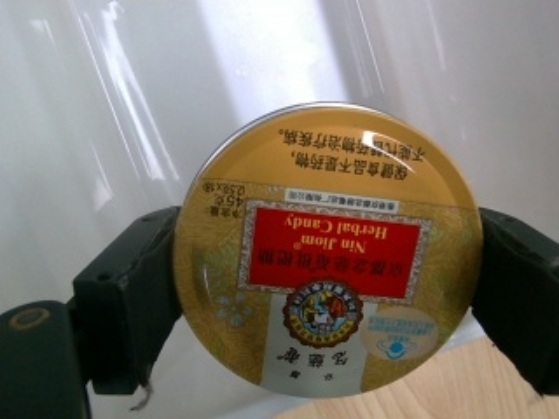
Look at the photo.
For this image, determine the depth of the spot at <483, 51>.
205 mm
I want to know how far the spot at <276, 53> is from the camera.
213 mm
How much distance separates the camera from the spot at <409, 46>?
217 mm
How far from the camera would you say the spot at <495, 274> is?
81 mm
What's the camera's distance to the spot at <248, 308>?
86 mm
